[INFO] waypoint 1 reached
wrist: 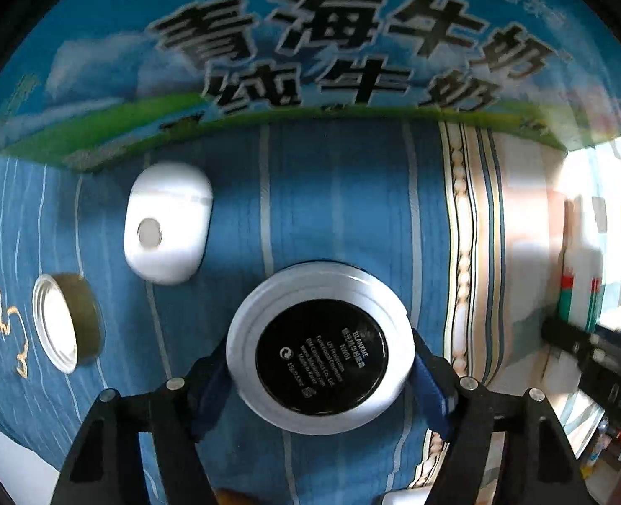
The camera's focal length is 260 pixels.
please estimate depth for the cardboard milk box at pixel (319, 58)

62 millimeters

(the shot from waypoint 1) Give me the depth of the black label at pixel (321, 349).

94 millimeters

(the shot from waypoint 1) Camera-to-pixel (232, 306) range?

119 millimeters

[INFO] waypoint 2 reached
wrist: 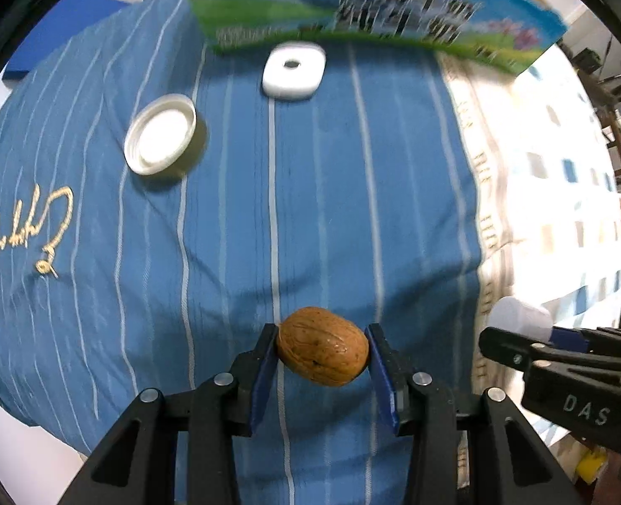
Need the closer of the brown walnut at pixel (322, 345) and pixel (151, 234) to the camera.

The brown walnut at pixel (322, 345)

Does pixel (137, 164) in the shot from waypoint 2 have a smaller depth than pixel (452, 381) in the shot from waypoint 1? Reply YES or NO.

NO

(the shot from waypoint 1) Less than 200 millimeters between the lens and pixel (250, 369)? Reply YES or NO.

YES

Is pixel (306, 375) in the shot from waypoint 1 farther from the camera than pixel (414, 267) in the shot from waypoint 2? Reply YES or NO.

NO

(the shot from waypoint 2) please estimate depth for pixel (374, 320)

138 millimeters

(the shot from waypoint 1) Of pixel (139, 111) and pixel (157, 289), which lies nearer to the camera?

Pixel (139, 111)

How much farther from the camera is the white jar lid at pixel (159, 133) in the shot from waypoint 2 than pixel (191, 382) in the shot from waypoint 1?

60 millimeters

